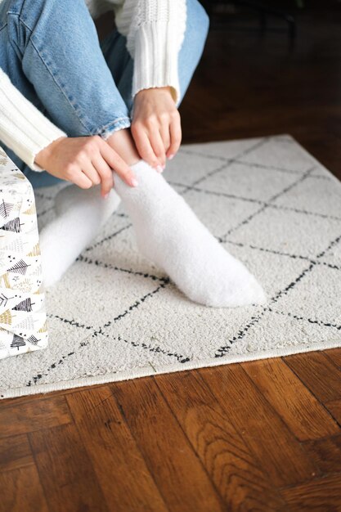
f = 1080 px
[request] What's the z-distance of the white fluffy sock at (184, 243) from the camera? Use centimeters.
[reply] 147.4 cm
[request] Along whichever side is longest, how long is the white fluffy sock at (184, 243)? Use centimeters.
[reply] 25.0 cm
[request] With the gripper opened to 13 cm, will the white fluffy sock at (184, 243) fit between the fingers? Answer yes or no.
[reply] Yes
